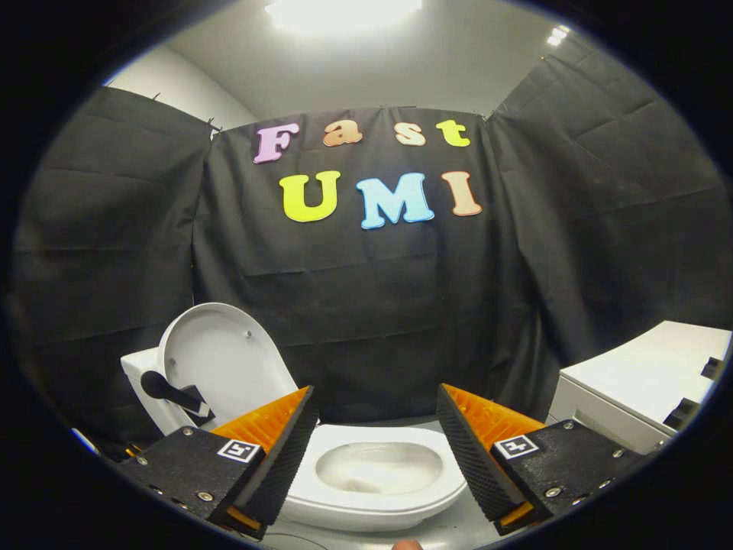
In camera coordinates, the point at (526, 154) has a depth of 103 cm.
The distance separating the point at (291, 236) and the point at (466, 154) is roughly 123 cm.
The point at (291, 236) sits 124 cm from the camera.
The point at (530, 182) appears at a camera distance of 103 cm.
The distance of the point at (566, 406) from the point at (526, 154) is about 139 cm.
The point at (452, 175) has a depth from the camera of 133 cm.
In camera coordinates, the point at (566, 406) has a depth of 31 cm.
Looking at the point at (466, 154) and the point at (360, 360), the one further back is the point at (466, 154).
